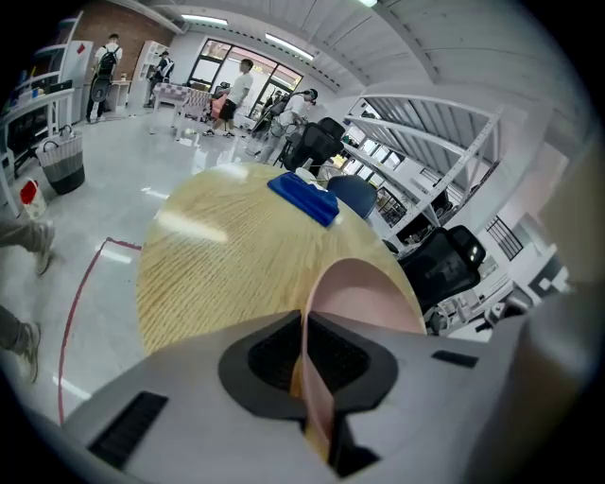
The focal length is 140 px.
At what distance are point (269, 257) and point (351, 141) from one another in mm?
5845

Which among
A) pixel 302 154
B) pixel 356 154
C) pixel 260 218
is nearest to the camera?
pixel 260 218

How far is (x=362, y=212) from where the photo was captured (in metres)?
1.04

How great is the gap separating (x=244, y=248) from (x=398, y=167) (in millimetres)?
6270

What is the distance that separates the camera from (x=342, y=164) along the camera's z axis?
4.58 m

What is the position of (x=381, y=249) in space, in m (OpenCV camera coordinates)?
(0.255, 0.025, 0.424)

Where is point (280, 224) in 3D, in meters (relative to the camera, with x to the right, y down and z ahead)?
(-0.032, -0.025, 0.209)

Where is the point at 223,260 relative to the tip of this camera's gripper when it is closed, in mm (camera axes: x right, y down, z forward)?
(-82, -35, 14)

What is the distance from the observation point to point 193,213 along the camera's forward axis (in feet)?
0.44

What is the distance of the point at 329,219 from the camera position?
0.965 feet

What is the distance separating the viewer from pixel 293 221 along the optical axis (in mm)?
234

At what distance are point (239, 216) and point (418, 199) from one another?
112.2 centimetres

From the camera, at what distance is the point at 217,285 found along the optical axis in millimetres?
107

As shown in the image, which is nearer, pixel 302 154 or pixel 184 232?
pixel 184 232

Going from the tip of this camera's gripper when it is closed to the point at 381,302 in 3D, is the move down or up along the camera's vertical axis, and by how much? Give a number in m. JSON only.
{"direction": "down", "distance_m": 0.047}

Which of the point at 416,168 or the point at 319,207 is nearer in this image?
the point at 319,207

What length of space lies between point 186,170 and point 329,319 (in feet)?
6.69

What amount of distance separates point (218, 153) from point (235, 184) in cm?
255.6

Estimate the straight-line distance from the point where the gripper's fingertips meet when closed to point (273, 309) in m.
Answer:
0.04

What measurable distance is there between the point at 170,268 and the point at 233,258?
0.185ft

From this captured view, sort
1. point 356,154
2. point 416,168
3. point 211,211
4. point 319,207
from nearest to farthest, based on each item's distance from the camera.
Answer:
point 211,211, point 319,207, point 356,154, point 416,168

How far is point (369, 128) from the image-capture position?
1516 mm

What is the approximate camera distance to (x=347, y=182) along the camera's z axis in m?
1.11

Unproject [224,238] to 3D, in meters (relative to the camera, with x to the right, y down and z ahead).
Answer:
(-0.081, -0.003, 0.139)

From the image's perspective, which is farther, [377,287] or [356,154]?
[356,154]

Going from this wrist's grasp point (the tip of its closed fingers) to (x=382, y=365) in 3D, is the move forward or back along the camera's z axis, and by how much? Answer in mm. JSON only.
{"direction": "back", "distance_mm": 70}

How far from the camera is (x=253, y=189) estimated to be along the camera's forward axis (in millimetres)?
230
